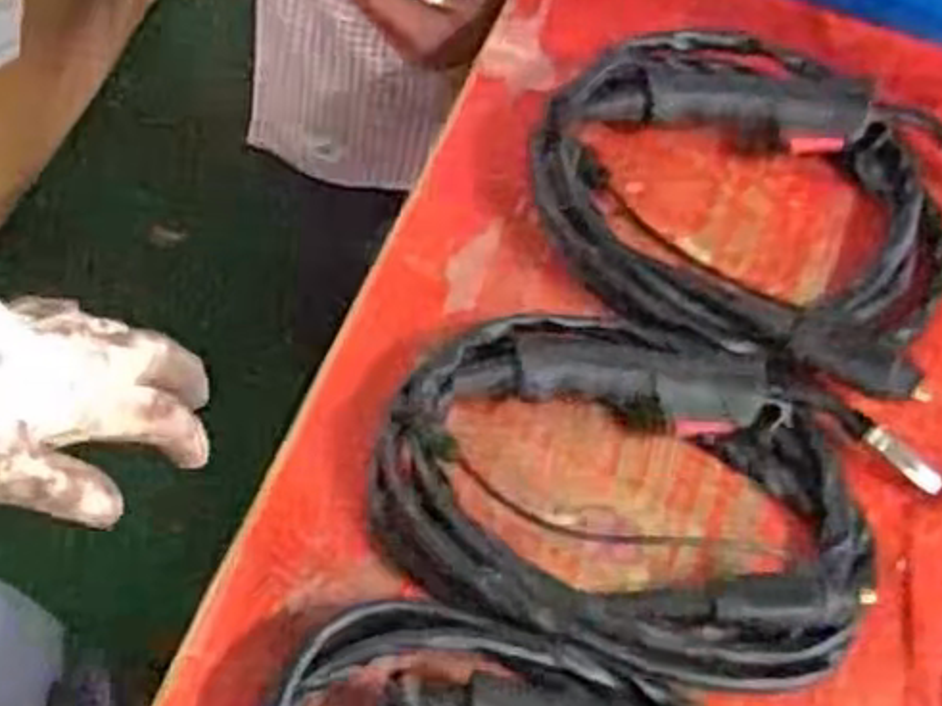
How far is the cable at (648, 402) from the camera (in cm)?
75.5
